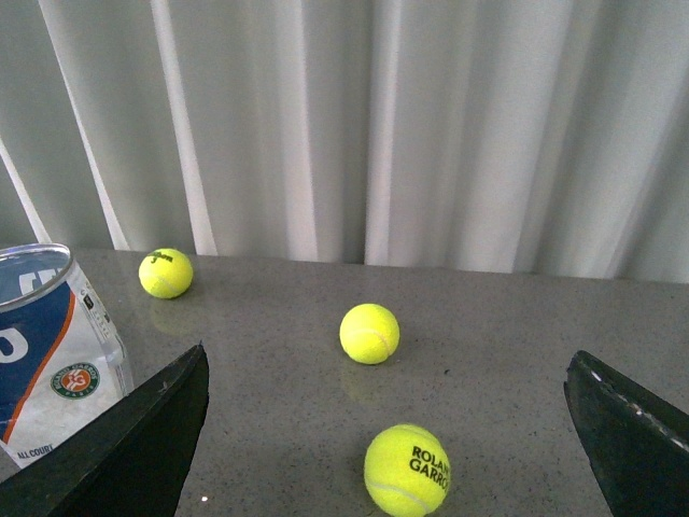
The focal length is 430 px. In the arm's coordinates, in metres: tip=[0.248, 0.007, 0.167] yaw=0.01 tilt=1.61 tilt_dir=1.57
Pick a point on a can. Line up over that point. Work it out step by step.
Can: at (48, 357)
Going straight down, the gripper lands: below the image
Error right in the image: about -0.179 m
Error up in the image: about 0.111 m
Image right, in the arm's axes = (cos(yaw), sin(yaw)) = (cos(0.01), sin(0.01)) = (1.000, 0.010)
Image up, in the arm's axes = (-sin(yaw), cos(yaw)) = (-0.010, 1.000)
Move = error right * image right + error up * image up = -0.179 * (1.000, 0.010) + 0.111 * (-0.010, 1.000) = (-0.180, 0.109) m
Target = tip + move = (0.248, 0.007) + (-0.180, 0.109) = (0.068, 0.116) m
Length of the move = sqrt((-0.180)^2 + 0.109^2) = 0.210 m
Lined up already (within 0.02 m)? 0.210 >= 0.02, so no
